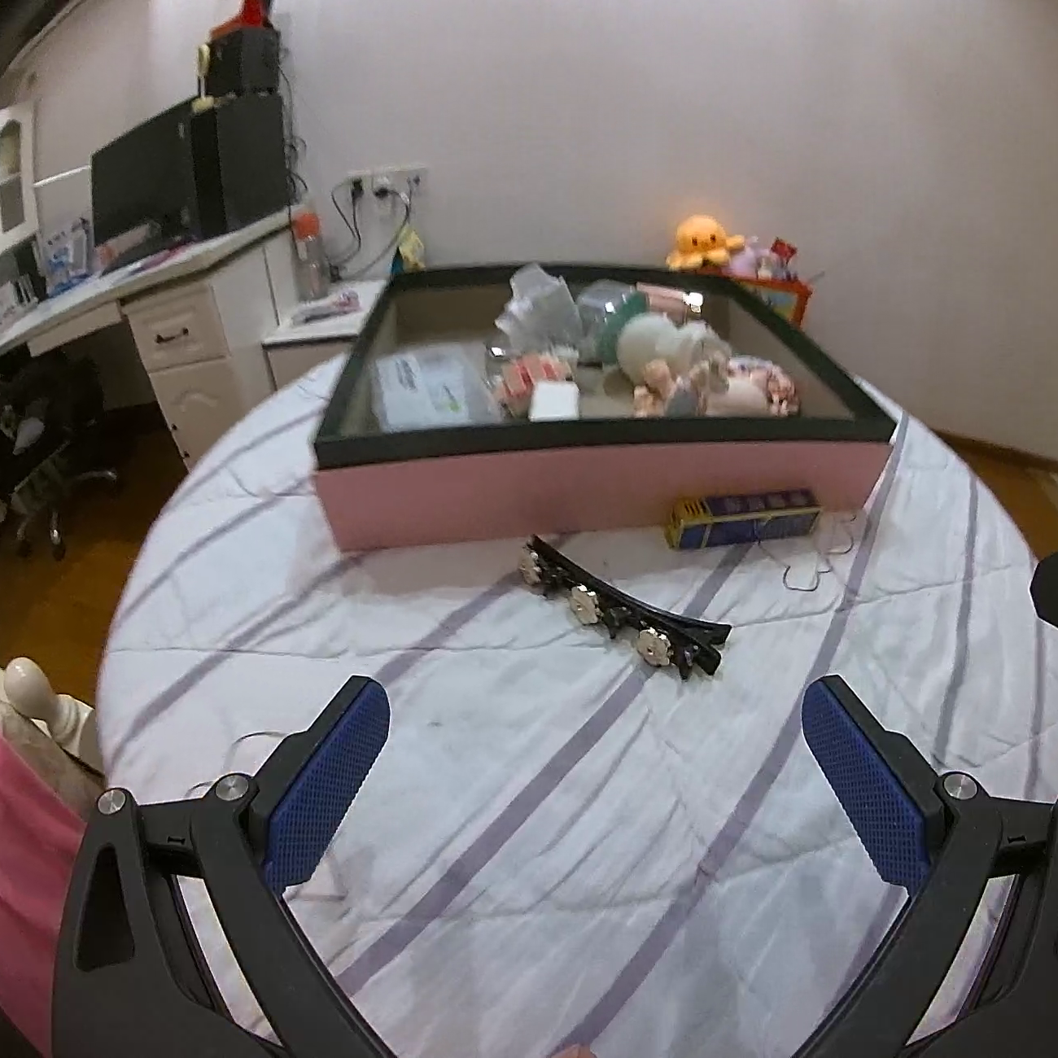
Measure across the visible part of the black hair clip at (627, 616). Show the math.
Physical size ~ 8.7 cm
Endpoints: (519, 566), (720, 659)
Apparent size = sqrt((720 - 519)**2 + (659 - 566)**2) = 221 px
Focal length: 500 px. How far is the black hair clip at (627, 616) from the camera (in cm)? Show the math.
Distance = focal length * physical size / apparent size = 500 * 8.7 / 221 = 19.7 cm
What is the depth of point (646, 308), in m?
0.314
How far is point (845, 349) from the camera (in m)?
1.455
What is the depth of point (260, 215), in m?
0.869
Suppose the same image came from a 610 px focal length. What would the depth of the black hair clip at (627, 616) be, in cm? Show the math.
Distance = focal length * physical size / apparent size = 610 * 8.7 / 221 = 24.0 cm
